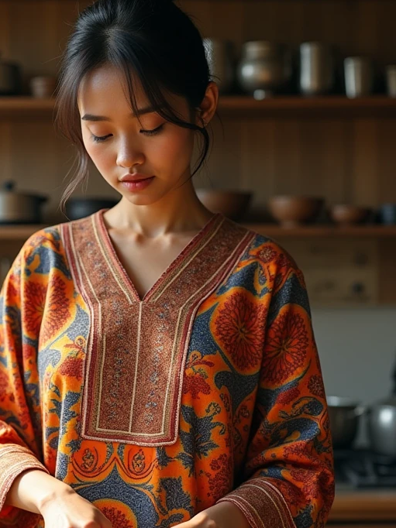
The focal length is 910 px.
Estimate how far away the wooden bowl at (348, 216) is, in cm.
276.8
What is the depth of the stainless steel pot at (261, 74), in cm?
273.8
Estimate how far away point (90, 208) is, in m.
2.68
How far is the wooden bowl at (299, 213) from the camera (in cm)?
274.4
